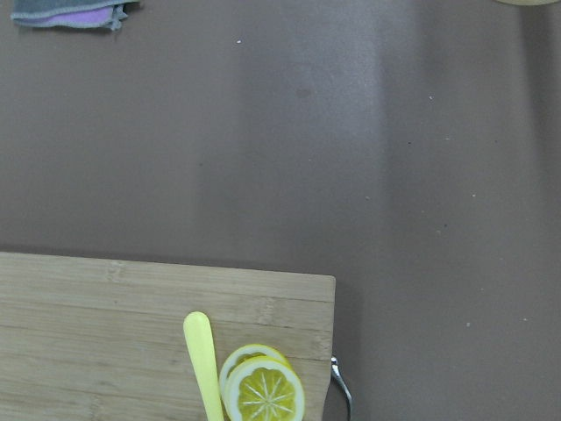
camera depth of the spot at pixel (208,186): 0.36 m
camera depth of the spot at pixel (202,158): 0.37 m
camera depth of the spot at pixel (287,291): 0.33 m
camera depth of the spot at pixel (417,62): 0.36 m
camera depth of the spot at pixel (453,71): 0.35 m
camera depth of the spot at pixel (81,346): 0.34 m
